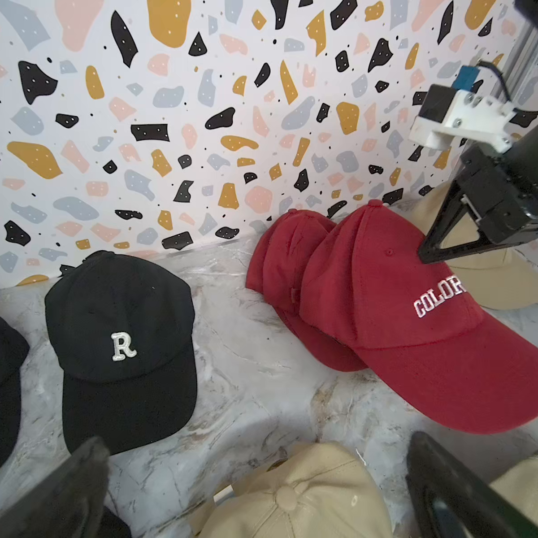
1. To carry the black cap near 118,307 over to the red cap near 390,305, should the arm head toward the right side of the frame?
yes
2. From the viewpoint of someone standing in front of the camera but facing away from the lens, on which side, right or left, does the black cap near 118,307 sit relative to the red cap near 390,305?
left
